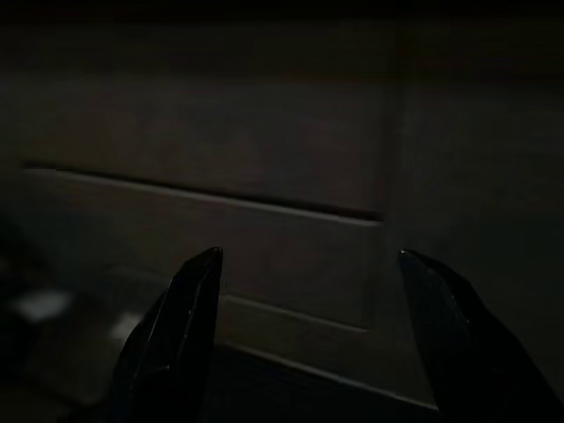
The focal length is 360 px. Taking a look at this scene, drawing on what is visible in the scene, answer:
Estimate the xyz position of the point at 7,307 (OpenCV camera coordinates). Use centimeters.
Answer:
(-61.8, 22.9, 79.8)

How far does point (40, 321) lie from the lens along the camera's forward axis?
83.6 cm

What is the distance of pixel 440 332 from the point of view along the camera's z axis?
86 millimetres

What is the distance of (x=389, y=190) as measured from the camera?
29.5cm

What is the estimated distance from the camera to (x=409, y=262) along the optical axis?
4.19 inches

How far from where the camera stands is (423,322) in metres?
0.095

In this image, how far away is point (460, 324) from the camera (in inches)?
3.08

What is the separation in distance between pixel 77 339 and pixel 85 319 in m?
0.050

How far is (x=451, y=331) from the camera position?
0.081 m

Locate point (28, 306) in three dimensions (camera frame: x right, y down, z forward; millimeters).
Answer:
(-591, 233, 824)

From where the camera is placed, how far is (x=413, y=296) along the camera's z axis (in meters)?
0.101

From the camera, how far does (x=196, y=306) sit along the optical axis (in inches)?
3.16

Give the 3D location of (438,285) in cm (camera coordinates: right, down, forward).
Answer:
(3.8, 2.0, 8.9)
